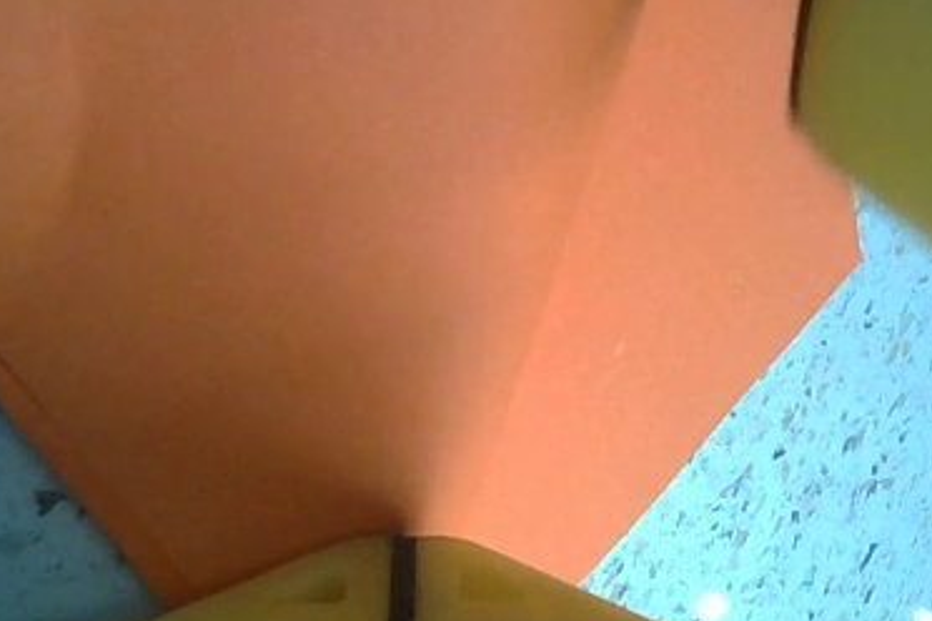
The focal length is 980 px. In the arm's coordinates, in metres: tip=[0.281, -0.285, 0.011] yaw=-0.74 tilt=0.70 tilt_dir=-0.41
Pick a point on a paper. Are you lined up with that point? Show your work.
Paper: pixel (311, 136)
Going straight down, the gripper lands at: (388, 579)
Error right in the picture ≈ -0.011 m
Error up in the picture ≈ 0.046 m
Picture right, in the arm's axes = (cos(yaw), sin(yaw)) = (cos(-0.74), sin(-0.74)) = (0.738, -0.674)
Picture up, in the arm's axes = (-sin(yaw), cos(yaw)) = (0.674, 0.738)
Move = error right · picture right + error up · picture up = -0.011 · (0.738, -0.674) + 0.046 · (0.674, 0.738) = (0.023, 0.041) m
New position = tip + move = (0.281, -0.285) + (0.023, 0.041) = (0.304, -0.244) m
Length of the move = √(0.023² + 0.041²) = 0.047 m
Lined up (within 0.02 m)? 0.047 ≥ 0.02, so no
